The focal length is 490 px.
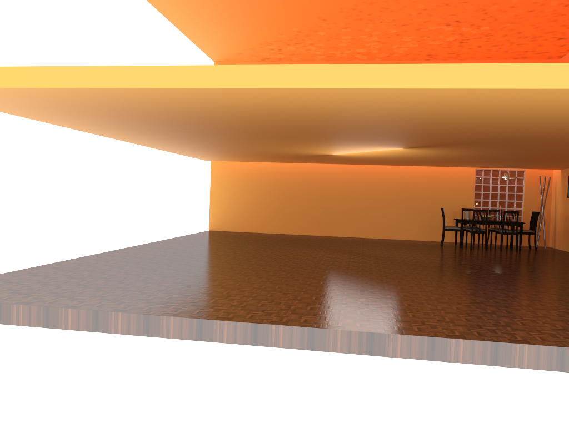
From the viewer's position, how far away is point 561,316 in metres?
4.22

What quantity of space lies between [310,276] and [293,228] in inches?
246

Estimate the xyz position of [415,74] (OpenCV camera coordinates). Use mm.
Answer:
(901, -954, 3392)

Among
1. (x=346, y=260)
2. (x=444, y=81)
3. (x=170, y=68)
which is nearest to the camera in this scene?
(x=444, y=81)

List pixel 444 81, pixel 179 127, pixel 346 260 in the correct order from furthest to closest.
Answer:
pixel 346 260
pixel 179 127
pixel 444 81

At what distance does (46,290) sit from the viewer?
4.51 metres

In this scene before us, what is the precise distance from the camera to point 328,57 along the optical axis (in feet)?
37.7

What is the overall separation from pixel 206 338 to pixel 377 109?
236 cm

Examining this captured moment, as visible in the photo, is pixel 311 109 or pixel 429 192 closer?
pixel 311 109

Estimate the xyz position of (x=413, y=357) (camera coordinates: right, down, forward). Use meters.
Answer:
(0.90, 1.01, 3.45)

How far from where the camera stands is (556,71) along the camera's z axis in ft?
10.7

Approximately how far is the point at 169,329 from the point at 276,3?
6.46m

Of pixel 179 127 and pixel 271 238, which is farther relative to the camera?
pixel 271 238

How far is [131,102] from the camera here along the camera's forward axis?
14.2 feet

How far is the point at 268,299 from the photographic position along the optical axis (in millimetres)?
4469

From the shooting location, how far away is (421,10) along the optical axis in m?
8.43

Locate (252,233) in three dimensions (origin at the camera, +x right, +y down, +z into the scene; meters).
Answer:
(-0.78, 0.48, 12.01)

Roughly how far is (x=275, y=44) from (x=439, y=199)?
16.8ft

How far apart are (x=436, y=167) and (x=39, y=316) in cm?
955

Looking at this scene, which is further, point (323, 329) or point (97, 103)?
point (97, 103)

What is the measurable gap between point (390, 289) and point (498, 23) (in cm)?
628

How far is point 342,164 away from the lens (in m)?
11.4

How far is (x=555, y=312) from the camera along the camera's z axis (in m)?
4.34
